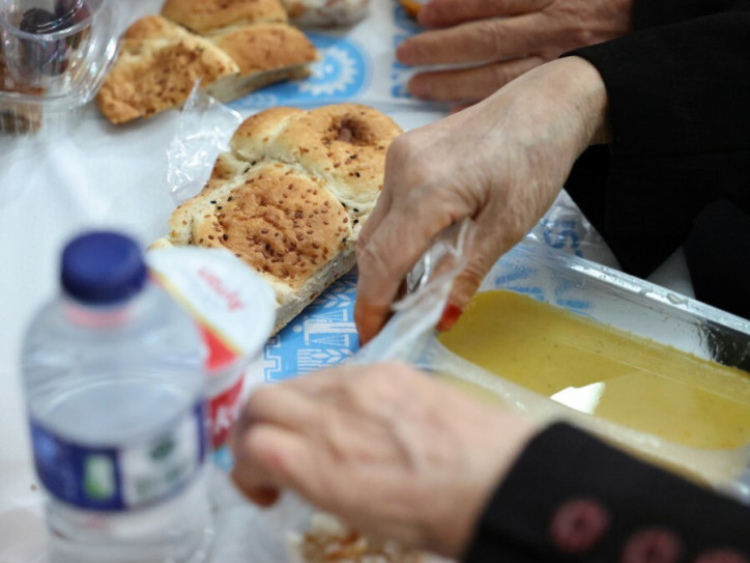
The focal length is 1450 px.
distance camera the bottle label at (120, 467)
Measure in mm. 515 millimetres
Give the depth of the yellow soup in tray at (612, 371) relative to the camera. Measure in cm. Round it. 72 centimetres
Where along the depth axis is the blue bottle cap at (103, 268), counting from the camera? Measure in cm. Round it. 50 centimetres
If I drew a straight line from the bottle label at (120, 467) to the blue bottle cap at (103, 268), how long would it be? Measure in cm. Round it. 7 centimetres
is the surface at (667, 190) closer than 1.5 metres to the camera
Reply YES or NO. YES
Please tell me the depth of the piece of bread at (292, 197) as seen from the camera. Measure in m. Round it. 0.79 metres
